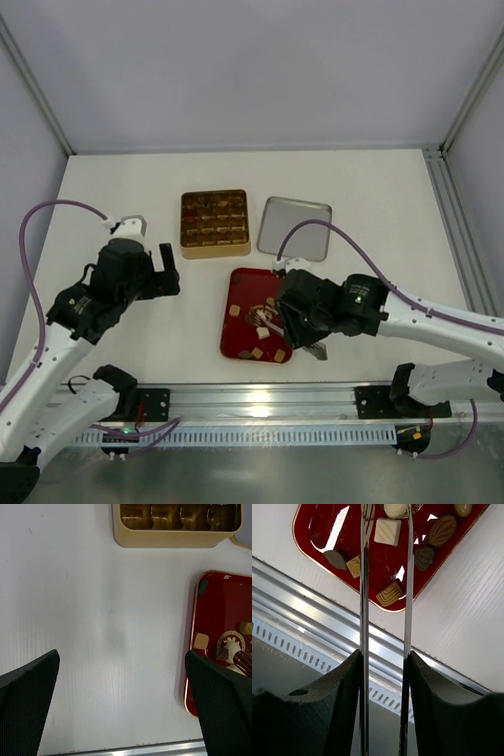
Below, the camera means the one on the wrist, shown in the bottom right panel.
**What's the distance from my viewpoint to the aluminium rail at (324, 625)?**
From where the picture was taken, the aluminium rail at (324, 625) is about 30.8 cm away.

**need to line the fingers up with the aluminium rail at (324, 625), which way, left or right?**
With the gripper as reference, the aluminium rail at (324, 625) sits to the left.

